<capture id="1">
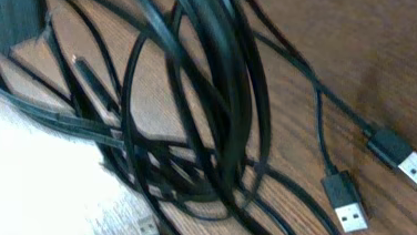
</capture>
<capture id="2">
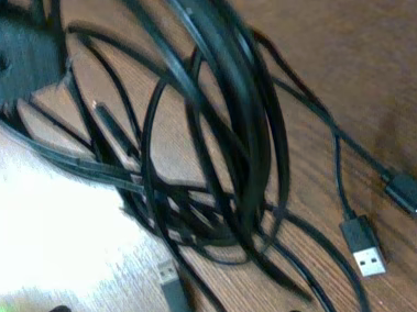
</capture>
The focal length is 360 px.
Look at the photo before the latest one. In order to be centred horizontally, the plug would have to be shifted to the left.
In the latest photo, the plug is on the right.
